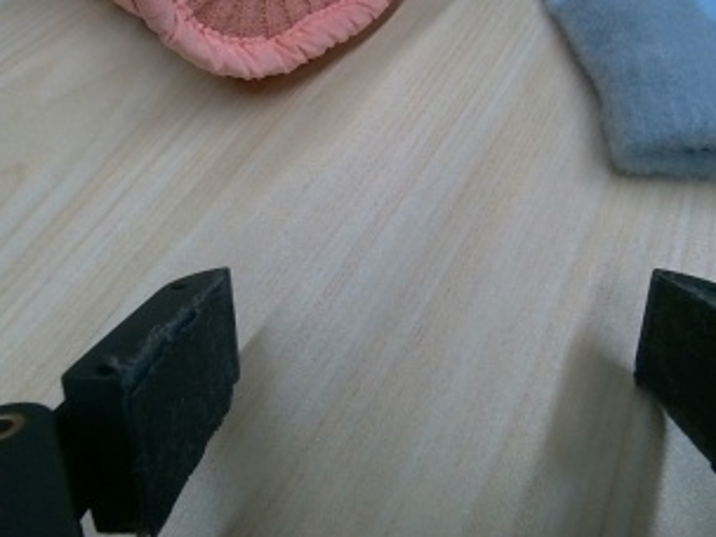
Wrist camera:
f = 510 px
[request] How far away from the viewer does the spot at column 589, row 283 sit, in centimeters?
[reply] 11.0
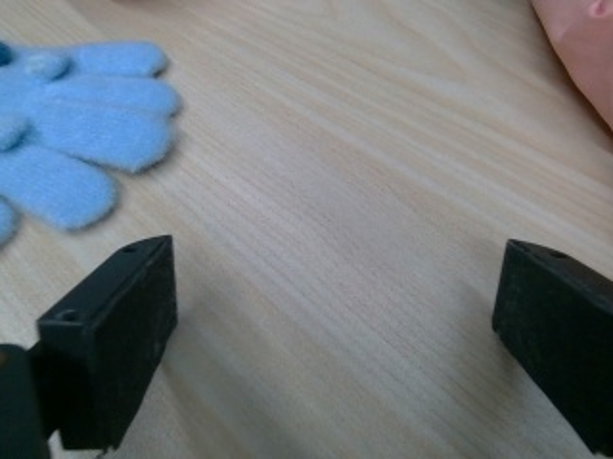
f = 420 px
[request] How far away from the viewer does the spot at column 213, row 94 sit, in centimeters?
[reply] 14.0
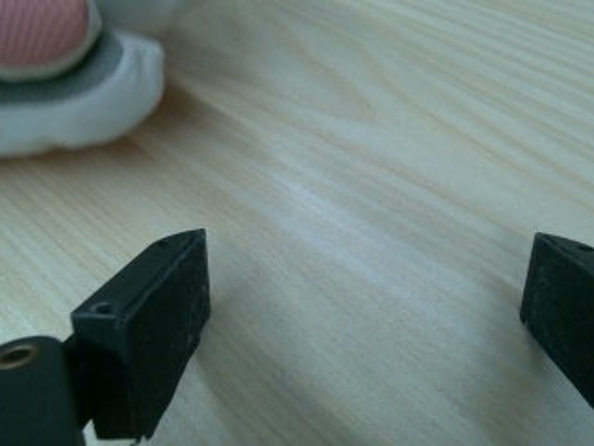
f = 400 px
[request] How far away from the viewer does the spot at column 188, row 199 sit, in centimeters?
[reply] 12.1
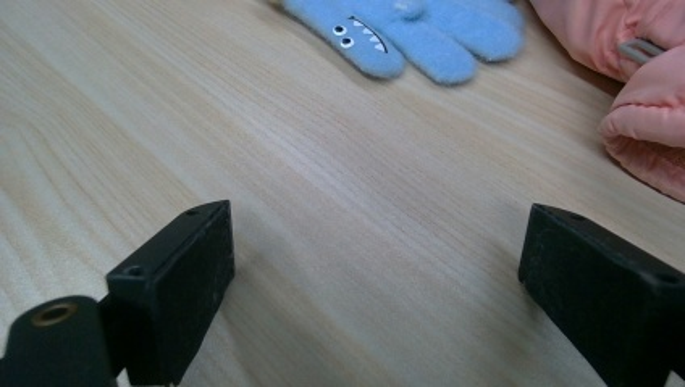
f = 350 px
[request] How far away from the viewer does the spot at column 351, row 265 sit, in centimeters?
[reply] 10.3
